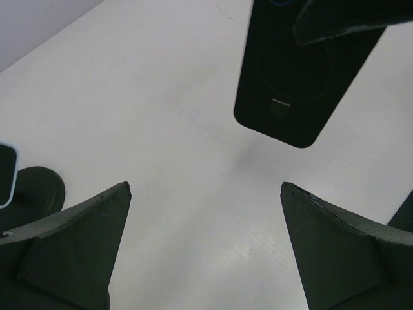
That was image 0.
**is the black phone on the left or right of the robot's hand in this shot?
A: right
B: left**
B

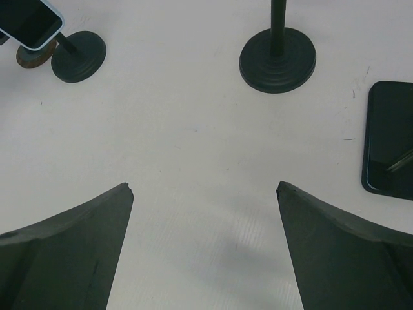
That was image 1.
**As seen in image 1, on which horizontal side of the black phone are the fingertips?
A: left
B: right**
A

